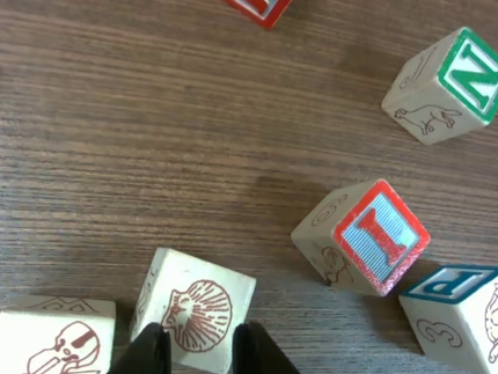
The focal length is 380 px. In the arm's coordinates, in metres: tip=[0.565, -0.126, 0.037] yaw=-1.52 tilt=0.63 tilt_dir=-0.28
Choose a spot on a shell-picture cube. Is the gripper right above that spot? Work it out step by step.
Shell-picture cube: pixel (197, 312)
Spot straight below the gripper: (192, 331)
Error right in the picture ≈ 0.001 m
Error up in the picture ≈ 0.005 m
Picture right, in the arm's axes = (cos(yaw), sin(yaw)) = (cos(-1.52), sin(-1.52)) = (0.051, -0.999)
Picture up, in the arm's axes = (-sin(yaw), cos(yaw)) = (0.999, 0.051)
Move = error right * picture right + error up * picture up = 0.001 * (0.051, -0.999) + 0.005 * (0.999, 0.051) = (0.005, -0.001) m
Goal = tip + move = (0.565, -0.126) + (0.005, -0.001) = (0.570, -0.127) m
Distance to move = sqrt(0.005^2 + (-0.001)^2) = 0.005 m
Lined up (within 0.02 m)? 0.005 < 0.02, so yes
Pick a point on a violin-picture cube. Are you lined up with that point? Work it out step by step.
Violin-picture cube: pixel (57, 352)
Spot straight below the gripper: (192, 331)
Error right in the picture ≈ -0.037 m
Error up in the picture ≈ -0.006 m
Picture right, in the arm's axes = (cos(yaw), sin(yaw)) = (cos(-1.52), sin(-1.52)) = (0.051, -0.999)
Picture up, in the arm's axes = (-sin(yaw), cos(yaw)) = (0.999, 0.051)
Move = error right * picture right + error up * picture up = -0.037 * (0.051, -0.999) + (-0.006) * (0.999, 0.051) = (-0.008, 0.037) m
Goal = tip + move = (0.565, -0.126) + (-0.008, 0.037) = (0.557, -0.089) m
Distance to move = sqrt((-0.008)^2 + 0.037^2) = 0.038 m
Lined up (within 0.02 m)? 0.038 >= 0.02, so no
